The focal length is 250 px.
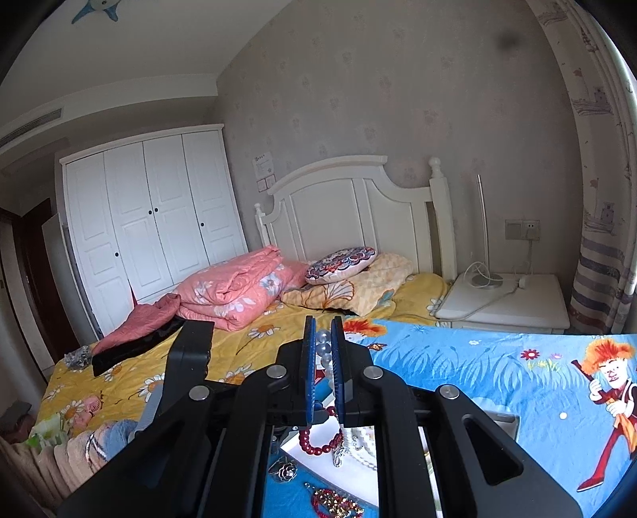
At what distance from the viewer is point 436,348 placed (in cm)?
43.0

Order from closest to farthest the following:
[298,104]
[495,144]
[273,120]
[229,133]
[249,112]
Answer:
[495,144], [298,104], [273,120], [249,112], [229,133]

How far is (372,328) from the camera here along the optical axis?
572mm

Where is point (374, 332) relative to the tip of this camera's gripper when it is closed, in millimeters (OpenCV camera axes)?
(124, 125, 421)

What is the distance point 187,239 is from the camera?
2017mm

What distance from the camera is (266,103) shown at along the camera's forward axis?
1.617m

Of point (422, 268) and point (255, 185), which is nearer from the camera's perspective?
point (422, 268)

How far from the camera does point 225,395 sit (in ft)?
0.217

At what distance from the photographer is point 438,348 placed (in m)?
0.432

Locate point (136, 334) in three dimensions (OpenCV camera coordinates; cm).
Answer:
(-100.1, 38.5, 101.7)

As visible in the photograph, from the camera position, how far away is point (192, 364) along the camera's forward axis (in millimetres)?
140

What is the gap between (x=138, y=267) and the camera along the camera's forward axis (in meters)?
1.693

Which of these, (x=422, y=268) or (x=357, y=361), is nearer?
(x=357, y=361)

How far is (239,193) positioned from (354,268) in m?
1.646

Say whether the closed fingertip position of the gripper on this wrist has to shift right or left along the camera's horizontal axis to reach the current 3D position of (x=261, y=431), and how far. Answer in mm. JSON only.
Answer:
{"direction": "left", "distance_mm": 17}

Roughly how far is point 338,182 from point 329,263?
50.8 cm

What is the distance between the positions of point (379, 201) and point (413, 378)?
1019mm

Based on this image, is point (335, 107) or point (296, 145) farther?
point (296, 145)

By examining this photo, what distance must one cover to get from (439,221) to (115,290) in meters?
2.387

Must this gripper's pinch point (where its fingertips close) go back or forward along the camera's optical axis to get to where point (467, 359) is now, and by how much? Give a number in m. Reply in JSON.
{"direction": "forward", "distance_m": 0.240}

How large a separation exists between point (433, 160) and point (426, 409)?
113.1 cm

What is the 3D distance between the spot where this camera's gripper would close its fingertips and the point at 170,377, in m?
0.112

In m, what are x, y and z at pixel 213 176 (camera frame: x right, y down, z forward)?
(-1.045, -0.850, 2.142)

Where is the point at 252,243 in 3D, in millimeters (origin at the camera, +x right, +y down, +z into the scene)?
(-675, -200, 2358)

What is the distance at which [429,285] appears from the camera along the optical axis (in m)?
1.027

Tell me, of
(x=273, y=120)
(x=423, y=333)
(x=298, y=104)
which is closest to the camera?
(x=423, y=333)

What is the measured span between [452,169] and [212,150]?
2154 millimetres
